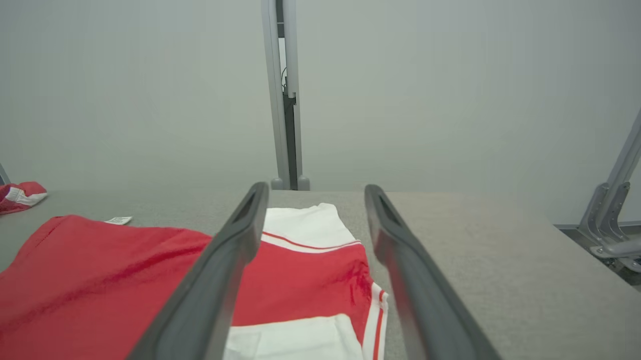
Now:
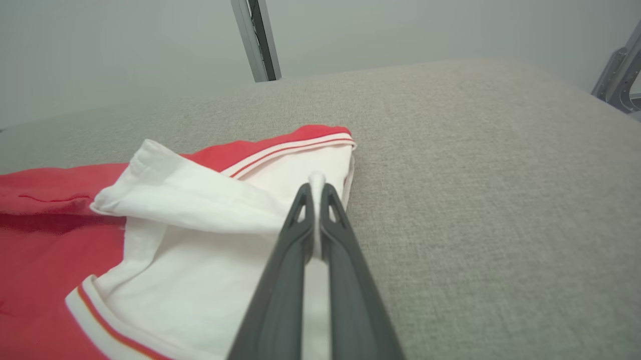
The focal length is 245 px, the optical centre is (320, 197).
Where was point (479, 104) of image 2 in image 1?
[484, 255]
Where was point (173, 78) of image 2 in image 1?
[215, 167]
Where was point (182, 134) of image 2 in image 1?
hidden
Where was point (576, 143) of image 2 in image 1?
[564, 305]
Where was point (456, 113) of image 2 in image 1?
[466, 262]
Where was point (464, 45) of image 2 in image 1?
[466, 171]
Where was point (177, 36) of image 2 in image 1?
[229, 137]
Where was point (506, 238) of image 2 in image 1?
out of view
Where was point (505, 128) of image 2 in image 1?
[506, 283]
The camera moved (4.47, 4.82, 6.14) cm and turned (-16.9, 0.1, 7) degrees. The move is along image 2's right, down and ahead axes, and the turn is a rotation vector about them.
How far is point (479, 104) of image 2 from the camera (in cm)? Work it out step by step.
Same point in image 1: (484, 255)
Lens distortion: small
Without the rotation = (484, 255) rotated by (16.9, -0.1, -7) degrees = (483, 162)
Parallax in y = 162 - 104 = 58 px
Pixels from centre = 162 - 197 = -35 px
Depth = (focal length · move down - pixels from centre · move ahead) / parallax = (245 · 4.82 - (-35) · 6.14) / 58 = (1180.9 - (-214.9)) / 58 = 1395.8 / 58 = 24.1 cm
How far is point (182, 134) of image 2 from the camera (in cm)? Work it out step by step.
Same point in image 1: hidden, so can't triangulate
Depth by eye ≈ 24.5 cm
